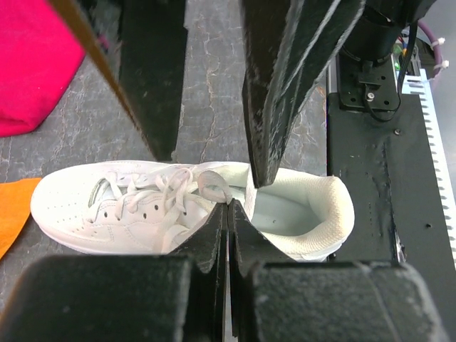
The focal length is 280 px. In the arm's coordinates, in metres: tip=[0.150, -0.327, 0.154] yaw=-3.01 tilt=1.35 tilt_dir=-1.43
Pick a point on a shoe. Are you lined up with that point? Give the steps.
Shoe: pixel (127, 206)
Going straight down, the gripper lands at: (238, 255)
Offset right in the image ~ -0.079 m
Offset up in the image ~ 0.020 m
Image right, in the arm's axes = (cos(yaw), sin(yaw)) = (cos(-3.01), sin(-3.01)) = (-0.991, -0.131)
Image up, in the arm's axes = (-sin(yaw), cos(yaw)) = (0.131, -0.991)
Move = offset right * image right + offset up * image up = -0.079 * (-0.991, -0.131) + 0.020 * (0.131, -0.991) = (0.081, -0.009) m
Target = tip + move = (0.150, -0.327) + (0.081, -0.009) = (0.231, -0.336) m
Length of the move = sqrt(0.081**2 + (-0.009)**2) = 0.081 m
Lined up (within 0.02 m)? 0.081 >= 0.02, so no
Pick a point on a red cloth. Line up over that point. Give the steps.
Red cloth: pixel (41, 56)
Going straight down, the gripper lands at: (238, 255)
Offset right in the image ~ -0.261 m
Offset up in the image ~ 0.256 m
Image right, in the arm's axes = (cos(yaw), sin(yaw)) = (cos(-3.01), sin(-3.01)) = (-0.991, -0.131)
Image up, in the arm's axes = (-sin(yaw), cos(yaw)) = (0.131, -0.991)
Move = offset right * image right + offset up * image up = -0.261 * (-0.991, -0.131) + 0.256 * (0.131, -0.991) = (0.292, -0.220) m
Target = tip + move = (0.150, -0.327) + (0.292, -0.220) = (0.442, -0.547) m
Length of the move = sqrt(0.292**2 + (-0.220)**2) = 0.366 m
Already lined up (within 0.02 m)? 0.366 >= 0.02, so no
